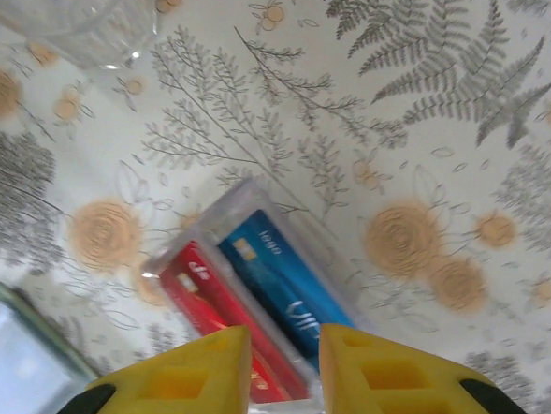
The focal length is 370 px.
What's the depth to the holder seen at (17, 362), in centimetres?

20.1 centimetres.

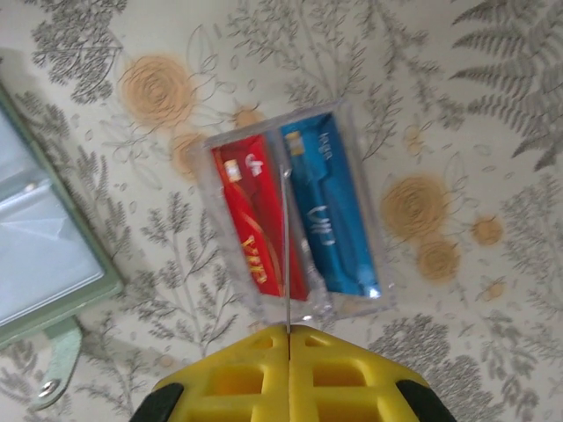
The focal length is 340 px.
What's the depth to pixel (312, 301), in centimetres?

18.0 centimetres.

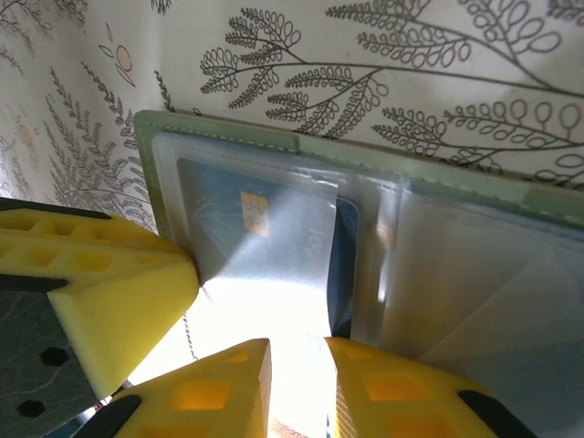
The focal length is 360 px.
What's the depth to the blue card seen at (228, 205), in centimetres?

9.5 centimetres.

